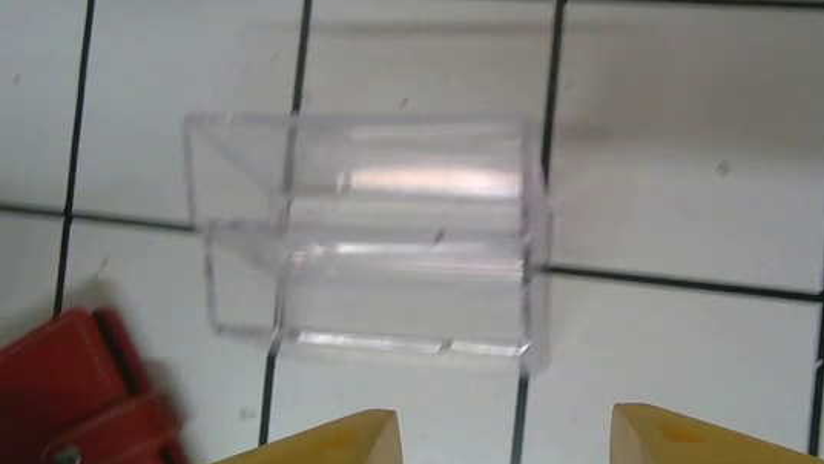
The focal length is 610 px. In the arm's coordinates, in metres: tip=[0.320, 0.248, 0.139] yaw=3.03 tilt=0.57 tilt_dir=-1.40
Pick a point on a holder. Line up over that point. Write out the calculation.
Holder: pixel (407, 297)
Spot straight below the gripper: (563, 339)
Gap right in the picture ~ -0.058 m
Gap up in the picture ~ 0.016 m
Picture right, in the arm's axes = (cos(yaw), sin(yaw)) = (cos(3.03), sin(3.03)) = (-0.994, 0.111)
Picture up, in the arm's axes = (-sin(yaw), cos(yaw)) = (-0.111, -0.994)
Move = gap right * picture right + gap up * picture up = -0.058 * (-0.994, 0.111) + 0.016 * (-0.111, -0.994) = (0.056, -0.022) m
New position = tip + move = (0.320, 0.248) + (0.056, -0.022) = (0.376, 0.226) m
Length of the move = sqrt(0.056**2 + (-0.022)**2) = 0.060 m
Already lined up (within 0.02 m)? 0.060 >= 0.02, so no
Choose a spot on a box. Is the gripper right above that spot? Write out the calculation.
Box: pixel (369, 240)
Spot straight below the gripper: (563, 339)
Gap right in the picture ~ -0.073 m
Gap up in the picture ~ 0.037 m
Picture right, in the arm's axes = (cos(yaw), sin(yaw)) = (cos(3.03), sin(3.03)) = (-0.994, 0.111)
Picture up, in the arm's axes = (-sin(yaw), cos(yaw)) = (-0.111, -0.994)
Move = gap right * picture right + gap up * picture up = -0.073 * (-0.994, 0.111) + 0.037 * (-0.111, -0.994) = (0.068, -0.045) m
New position = tip + move = (0.320, 0.248) + (0.068, -0.045) = (0.388, 0.203) m
Length of the move = sqrt(0.068**2 + (-0.045)**2) = 0.082 m
Lined up (within 0.02 m)? 0.082 >= 0.02, so no
